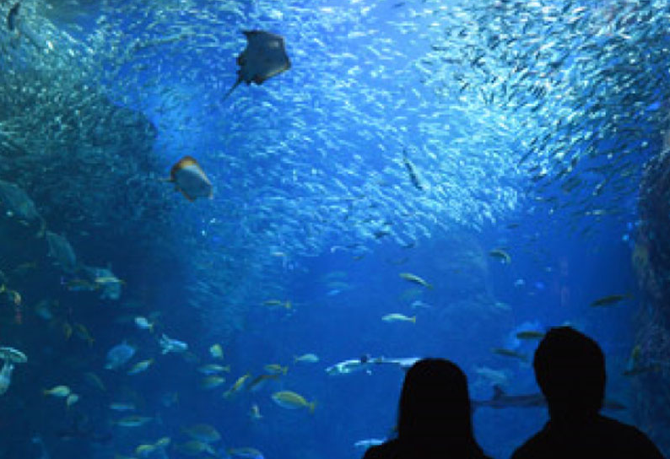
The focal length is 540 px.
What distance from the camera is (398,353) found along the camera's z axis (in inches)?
849

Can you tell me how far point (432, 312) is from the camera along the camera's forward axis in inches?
821

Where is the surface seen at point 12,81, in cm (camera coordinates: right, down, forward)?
(-636, -292, 1074)

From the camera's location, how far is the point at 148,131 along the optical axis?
1271 cm

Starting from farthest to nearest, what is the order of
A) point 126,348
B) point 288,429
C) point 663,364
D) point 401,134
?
point 288,429, point 401,134, point 126,348, point 663,364

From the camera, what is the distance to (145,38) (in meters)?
10.6

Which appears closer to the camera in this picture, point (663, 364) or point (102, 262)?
point (663, 364)

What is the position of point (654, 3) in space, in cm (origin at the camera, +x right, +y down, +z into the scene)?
(534, -377, 887)

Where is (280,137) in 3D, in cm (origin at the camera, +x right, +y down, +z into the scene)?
(-151, -257, 1501)

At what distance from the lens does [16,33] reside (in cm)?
1011

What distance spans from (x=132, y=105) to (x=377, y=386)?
1382 centimetres

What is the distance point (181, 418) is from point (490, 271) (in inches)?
514

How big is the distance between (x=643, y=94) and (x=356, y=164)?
417 inches

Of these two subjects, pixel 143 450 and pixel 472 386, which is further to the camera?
pixel 472 386

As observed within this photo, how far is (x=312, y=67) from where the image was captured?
12.9 m

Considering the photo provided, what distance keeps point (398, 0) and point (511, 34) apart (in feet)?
9.41

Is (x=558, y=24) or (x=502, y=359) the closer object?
(x=558, y=24)

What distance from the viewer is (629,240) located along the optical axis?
717 inches

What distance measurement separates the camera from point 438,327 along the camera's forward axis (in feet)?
67.3

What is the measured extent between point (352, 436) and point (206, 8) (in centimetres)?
1643

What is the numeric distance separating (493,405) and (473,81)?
7.20 m

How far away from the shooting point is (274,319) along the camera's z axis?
23001 mm

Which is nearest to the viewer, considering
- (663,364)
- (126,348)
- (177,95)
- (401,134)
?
(663,364)
